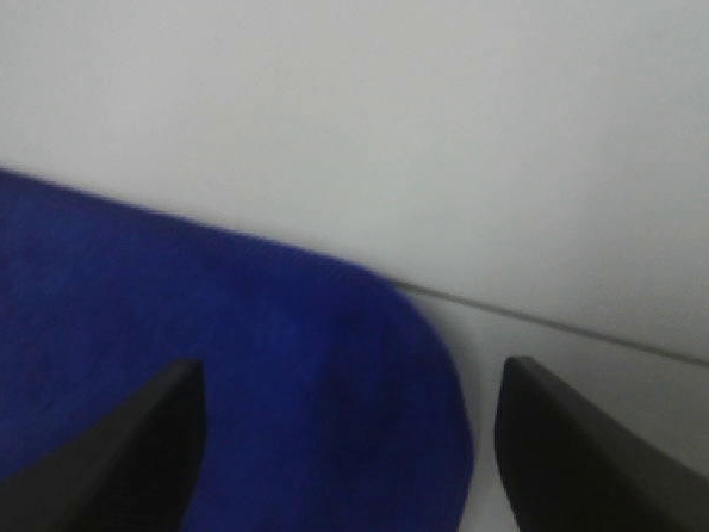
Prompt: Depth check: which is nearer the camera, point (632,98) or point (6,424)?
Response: Point (6,424) is nearer.

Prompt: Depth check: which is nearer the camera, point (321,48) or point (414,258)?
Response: Point (414,258) is nearer.

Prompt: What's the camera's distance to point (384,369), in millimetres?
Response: It's about 197 millimetres away.

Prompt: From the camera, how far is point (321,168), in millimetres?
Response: I'd say 222 millimetres.

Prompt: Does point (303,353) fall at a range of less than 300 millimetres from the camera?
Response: yes

